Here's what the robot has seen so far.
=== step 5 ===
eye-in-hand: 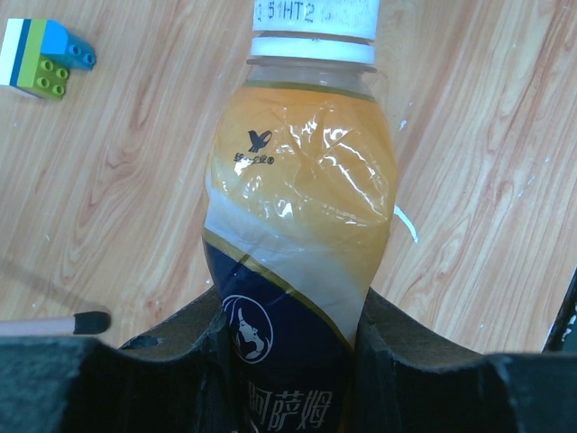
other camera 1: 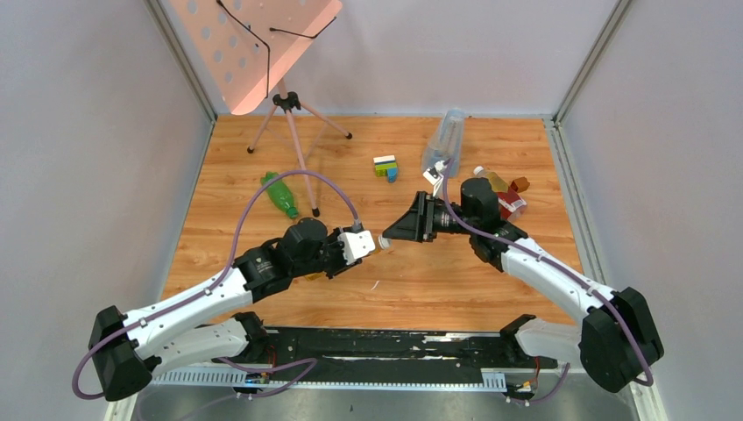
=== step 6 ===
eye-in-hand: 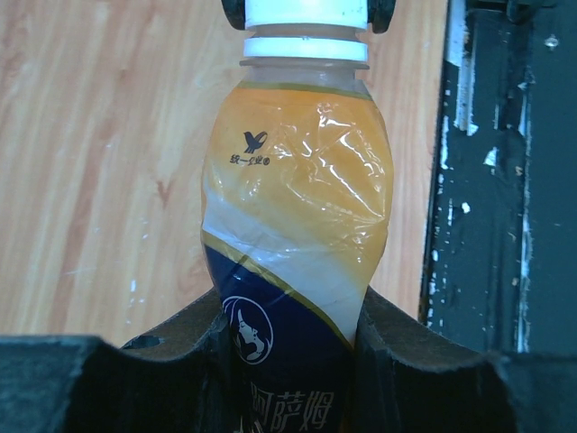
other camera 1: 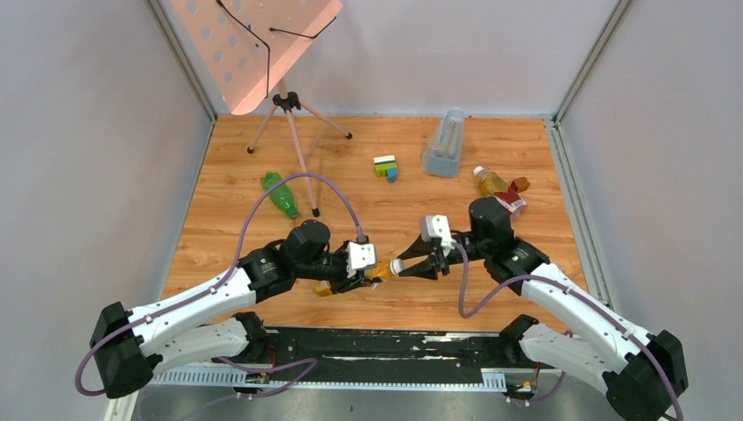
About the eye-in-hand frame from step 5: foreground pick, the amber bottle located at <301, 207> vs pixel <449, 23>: The amber bottle located at <301, 207>.
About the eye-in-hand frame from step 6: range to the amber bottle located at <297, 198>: 7.7 cm.
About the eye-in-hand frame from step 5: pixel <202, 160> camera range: 33.0 cm.
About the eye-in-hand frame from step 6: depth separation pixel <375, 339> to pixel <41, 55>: 26.5 cm.
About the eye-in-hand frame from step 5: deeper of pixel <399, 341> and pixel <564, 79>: Pixel <564, 79>.
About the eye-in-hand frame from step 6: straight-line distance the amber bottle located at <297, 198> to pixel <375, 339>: 3.2 cm.
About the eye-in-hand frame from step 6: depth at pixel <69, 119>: 32.6 cm.
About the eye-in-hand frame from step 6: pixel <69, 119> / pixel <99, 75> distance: 4.5 cm.
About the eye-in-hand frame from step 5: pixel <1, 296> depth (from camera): 38.1 cm.
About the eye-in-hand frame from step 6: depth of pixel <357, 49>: 8.5 cm.
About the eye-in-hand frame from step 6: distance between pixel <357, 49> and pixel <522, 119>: 26.6 cm.
